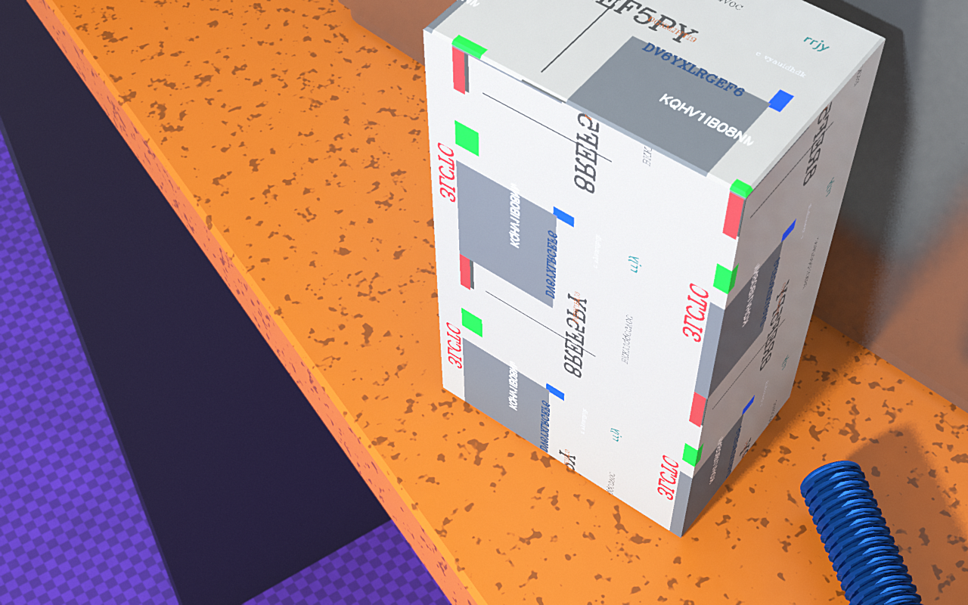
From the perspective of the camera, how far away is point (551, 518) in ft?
1.52

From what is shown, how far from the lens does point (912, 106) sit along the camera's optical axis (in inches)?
15.47

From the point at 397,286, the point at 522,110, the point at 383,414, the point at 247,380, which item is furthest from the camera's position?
the point at 247,380

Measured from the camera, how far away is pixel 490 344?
0.46m

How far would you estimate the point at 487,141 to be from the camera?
38.6 cm

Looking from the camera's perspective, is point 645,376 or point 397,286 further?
point 397,286

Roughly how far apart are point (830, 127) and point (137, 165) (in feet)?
2.11

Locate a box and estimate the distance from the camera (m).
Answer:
(637, 222), 0.368 m

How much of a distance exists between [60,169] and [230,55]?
0.34 metres

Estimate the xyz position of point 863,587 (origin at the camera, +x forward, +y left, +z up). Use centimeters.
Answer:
(42.5, -10.7, -8.1)

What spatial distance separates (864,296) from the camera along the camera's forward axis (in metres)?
0.48

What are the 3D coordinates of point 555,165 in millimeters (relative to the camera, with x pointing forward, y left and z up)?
(374, -18, 34)

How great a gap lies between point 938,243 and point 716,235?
0.355 feet

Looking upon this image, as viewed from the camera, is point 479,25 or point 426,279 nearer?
point 479,25

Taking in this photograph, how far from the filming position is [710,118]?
1.149 ft

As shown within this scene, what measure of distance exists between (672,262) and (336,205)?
203 millimetres

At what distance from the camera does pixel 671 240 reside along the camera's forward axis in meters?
0.36

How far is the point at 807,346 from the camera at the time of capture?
1.653ft
